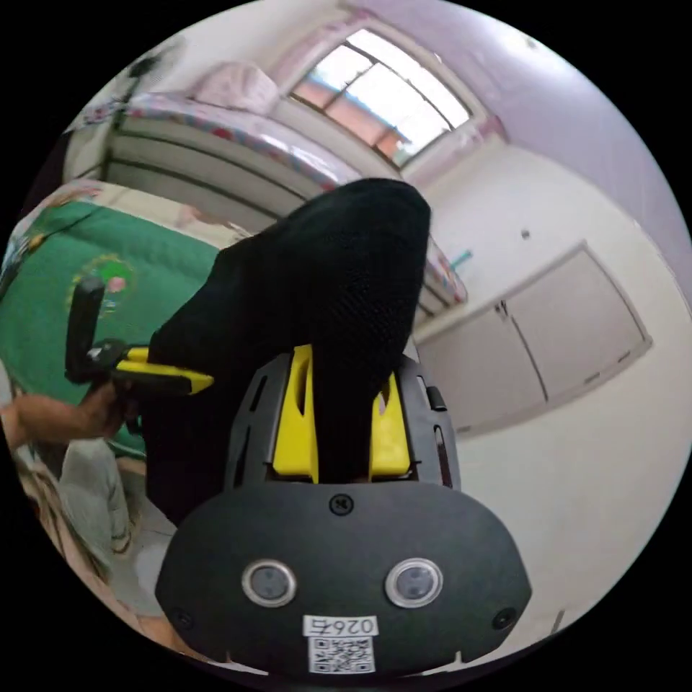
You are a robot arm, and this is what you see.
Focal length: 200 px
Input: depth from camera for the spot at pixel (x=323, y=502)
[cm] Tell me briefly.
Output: Maybe 4.5 cm.
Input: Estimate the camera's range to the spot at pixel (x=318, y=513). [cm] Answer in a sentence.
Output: I'd estimate 4.2 cm.
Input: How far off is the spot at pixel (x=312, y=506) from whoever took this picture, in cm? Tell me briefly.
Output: About 4.4 cm.
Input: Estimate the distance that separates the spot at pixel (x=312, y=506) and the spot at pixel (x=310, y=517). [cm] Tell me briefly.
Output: Somewhere around 0.3 cm.
